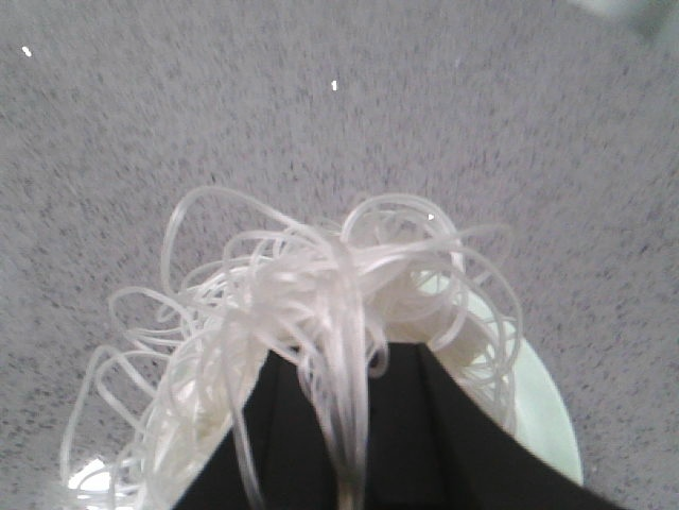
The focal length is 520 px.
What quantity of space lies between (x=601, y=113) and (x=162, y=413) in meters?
0.349

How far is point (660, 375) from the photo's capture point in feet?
0.879

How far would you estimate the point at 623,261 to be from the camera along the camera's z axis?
0.305m

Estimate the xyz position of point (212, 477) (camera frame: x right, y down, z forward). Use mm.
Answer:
(-18, 33, 75)

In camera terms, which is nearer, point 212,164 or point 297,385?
point 297,385

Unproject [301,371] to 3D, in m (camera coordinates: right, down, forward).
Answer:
(-0.007, 0.024, 0.099)

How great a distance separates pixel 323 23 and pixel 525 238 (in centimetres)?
23.5

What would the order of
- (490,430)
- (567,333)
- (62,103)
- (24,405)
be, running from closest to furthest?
(490,430)
(24,405)
(567,333)
(62,103)

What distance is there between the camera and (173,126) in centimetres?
34.8

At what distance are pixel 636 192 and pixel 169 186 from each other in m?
0.293

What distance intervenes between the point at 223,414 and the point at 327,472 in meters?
0.084

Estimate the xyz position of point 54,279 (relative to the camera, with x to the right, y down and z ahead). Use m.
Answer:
(-0.152, 0.020, 0.285)

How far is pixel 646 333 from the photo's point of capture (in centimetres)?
28.1

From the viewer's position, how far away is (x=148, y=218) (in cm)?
30.9

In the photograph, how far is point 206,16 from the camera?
0.413 m

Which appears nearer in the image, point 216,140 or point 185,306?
point 185,306

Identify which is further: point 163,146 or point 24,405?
point 163,146

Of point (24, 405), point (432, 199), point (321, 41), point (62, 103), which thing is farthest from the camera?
point (321, 41)

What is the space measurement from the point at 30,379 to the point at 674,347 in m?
0.327

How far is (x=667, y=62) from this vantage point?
0.408 m

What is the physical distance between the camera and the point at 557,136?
1.176 ft

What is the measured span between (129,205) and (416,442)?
0.889ft

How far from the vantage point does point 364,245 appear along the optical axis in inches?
5.67
